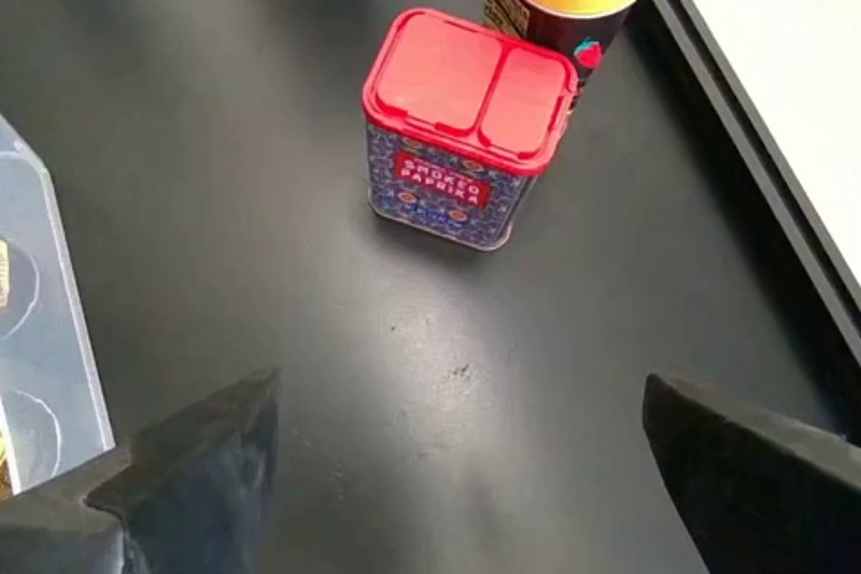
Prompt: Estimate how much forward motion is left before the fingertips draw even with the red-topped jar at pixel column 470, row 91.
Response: Looks like 0.107 m.

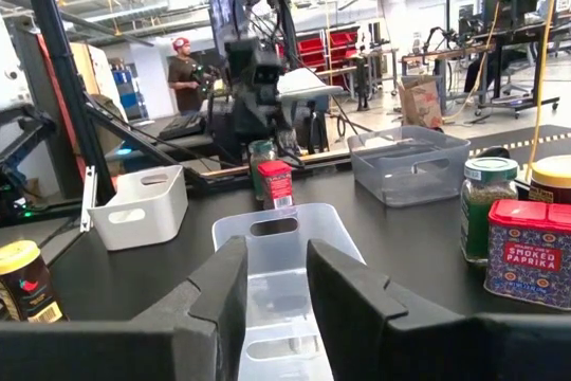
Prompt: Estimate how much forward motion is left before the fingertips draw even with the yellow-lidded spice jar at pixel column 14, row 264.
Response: Looks like 0.199 m.

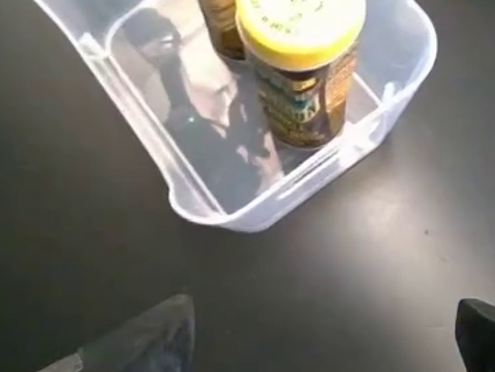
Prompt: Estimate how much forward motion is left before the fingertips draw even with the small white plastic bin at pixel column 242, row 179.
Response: Looks like 0.175 m.

